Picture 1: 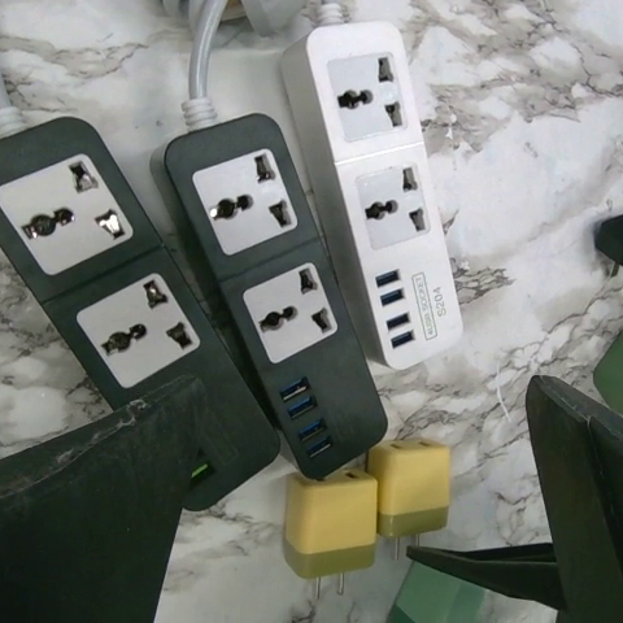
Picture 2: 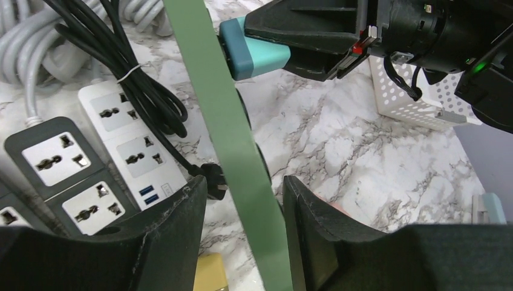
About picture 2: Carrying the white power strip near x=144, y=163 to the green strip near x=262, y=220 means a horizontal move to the right in the frame.
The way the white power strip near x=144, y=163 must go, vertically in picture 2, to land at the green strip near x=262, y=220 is down.
